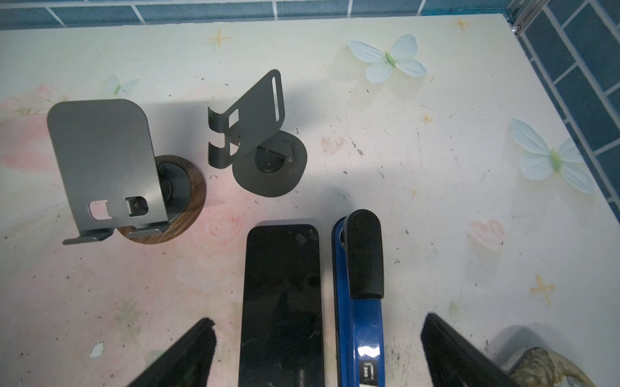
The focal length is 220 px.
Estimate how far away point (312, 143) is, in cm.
26.8
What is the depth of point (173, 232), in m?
0.221
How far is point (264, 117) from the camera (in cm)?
17.8
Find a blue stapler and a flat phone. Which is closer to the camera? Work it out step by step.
Blue stapler: pixel (358, 318), depth: about 16.2 cm
Flat phone: pixel (282, 302), depth: about 20.0 cm
Comparison: 16.2 < 20.0
Answer: blue stapler
